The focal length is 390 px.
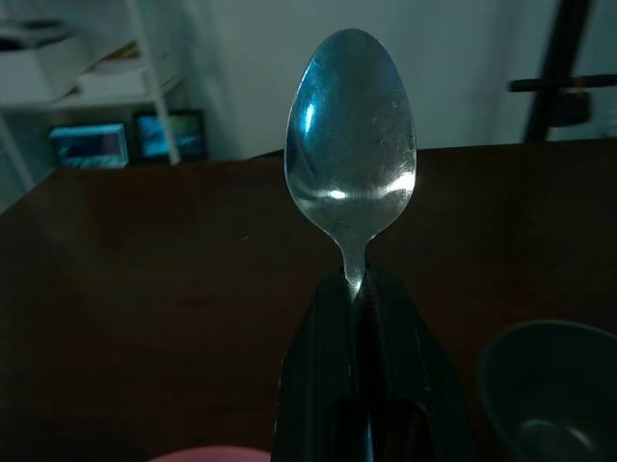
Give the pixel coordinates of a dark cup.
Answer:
(549,395)

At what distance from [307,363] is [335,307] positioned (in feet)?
0.051

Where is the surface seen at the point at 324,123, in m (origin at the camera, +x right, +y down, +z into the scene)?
(0.005, -0.031, 0.118)

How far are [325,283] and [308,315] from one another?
1.0 centimetres

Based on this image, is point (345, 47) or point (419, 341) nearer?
point (419, 341)

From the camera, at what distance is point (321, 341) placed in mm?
72

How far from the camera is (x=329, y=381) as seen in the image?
65 mm

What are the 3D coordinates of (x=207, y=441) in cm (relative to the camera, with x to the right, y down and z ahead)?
(-6.2, 13.3, 24.1)

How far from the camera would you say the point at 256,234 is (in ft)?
1.348

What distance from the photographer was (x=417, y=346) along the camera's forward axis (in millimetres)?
71

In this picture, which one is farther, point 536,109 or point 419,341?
point 536,109

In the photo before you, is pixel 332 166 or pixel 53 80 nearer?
pixel 332 166

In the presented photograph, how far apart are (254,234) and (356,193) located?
30.4 cm

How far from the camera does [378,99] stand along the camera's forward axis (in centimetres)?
11.8

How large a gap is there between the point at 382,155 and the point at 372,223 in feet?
0.067

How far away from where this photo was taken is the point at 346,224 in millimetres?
114

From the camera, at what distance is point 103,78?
1033 millimetres

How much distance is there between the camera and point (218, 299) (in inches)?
13.49
